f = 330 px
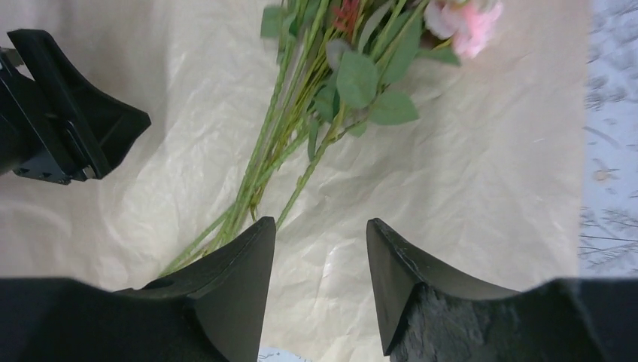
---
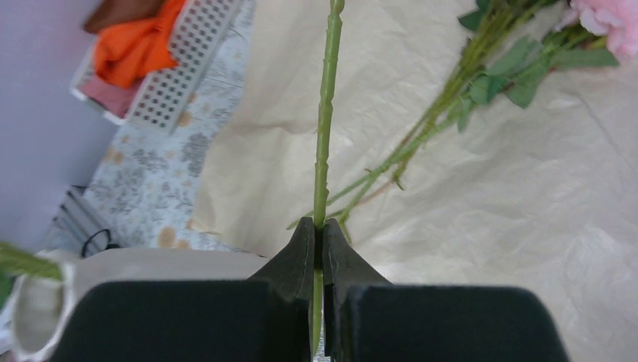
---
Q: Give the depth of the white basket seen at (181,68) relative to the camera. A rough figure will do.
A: Somewhere near 520mm.
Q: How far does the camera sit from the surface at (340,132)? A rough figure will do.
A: The camera is 415mm from the surface at (340,132).
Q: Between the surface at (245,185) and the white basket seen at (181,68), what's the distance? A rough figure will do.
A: Roughly 232mm in a straight line.
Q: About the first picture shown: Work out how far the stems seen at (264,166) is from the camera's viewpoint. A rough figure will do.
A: The stems seen at (264,166) sits about 306mm away.
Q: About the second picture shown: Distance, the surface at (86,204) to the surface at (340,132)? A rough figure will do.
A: I get 531mm.
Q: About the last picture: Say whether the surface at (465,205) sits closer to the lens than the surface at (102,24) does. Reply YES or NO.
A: YES
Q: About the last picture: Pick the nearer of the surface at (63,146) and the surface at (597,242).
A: I'd say the surface at (597,242).
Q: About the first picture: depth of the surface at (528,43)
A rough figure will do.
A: Somewhere near 255mm.
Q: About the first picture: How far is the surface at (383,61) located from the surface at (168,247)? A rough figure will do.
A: About 283mm apart.
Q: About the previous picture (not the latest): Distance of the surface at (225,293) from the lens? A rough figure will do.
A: 75mm from the camera.
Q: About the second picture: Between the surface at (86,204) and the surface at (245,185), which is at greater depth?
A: The surface at (86,204) is deeper.
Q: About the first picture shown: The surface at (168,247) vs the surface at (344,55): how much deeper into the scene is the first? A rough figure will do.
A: The surface at (168,247) sits 111mm further back.
